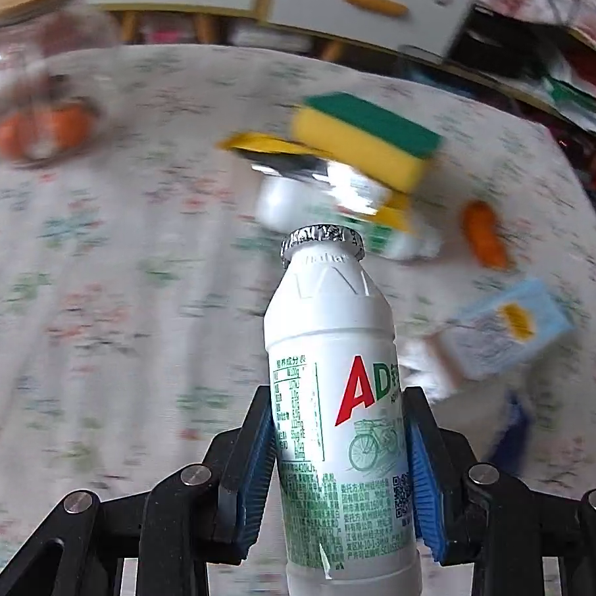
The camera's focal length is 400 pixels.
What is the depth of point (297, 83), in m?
0.350
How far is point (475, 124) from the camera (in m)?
0.414
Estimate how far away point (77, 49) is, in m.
0.189
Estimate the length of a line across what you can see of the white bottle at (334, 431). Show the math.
True span ≈ 3.2 cm
Opposite edges: (276, 438), (403, 424)
Span in pixels = √((403 - 276)² + (438 - 424)²) = 128 px
